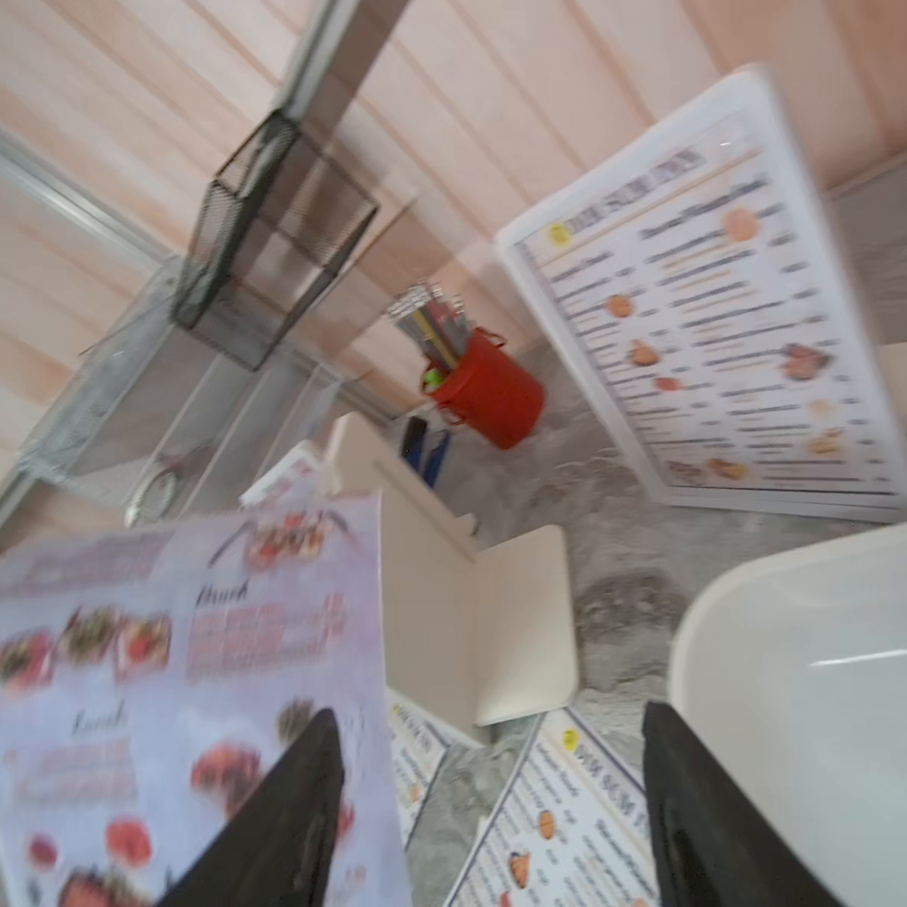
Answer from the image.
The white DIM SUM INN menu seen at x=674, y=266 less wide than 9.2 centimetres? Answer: Nope
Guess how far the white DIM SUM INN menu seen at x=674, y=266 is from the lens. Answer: 25.4 centimetres
